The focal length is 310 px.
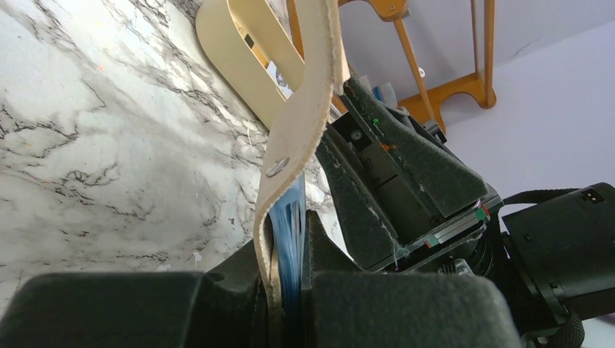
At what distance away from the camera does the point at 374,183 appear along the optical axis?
5.45 inches

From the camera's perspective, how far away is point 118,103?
18.9 centimetres

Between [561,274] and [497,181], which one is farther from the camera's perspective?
[497,181]

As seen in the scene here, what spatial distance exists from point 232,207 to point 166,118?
3.31 inches

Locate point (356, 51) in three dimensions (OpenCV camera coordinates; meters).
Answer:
(0.105, -0.291, 0.719)

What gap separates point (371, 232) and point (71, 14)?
0.676 ft

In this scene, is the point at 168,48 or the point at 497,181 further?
the point at 497,181

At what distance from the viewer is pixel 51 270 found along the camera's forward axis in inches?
5.36

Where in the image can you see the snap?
(277, 167)

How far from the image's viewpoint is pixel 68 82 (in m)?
0.166

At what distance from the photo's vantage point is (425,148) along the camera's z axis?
117 millimetres

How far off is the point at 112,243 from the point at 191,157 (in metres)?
0.085

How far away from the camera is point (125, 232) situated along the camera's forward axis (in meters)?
0.170

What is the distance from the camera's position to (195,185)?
226mm

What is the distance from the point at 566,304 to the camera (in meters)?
0.183

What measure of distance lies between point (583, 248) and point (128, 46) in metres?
0.300

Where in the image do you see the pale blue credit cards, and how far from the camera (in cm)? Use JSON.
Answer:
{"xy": [291, 217], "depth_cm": 8.3}

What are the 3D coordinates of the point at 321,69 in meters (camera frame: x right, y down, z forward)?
(0.003, -0.025, 0.073)

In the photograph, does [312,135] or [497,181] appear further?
[497,181]
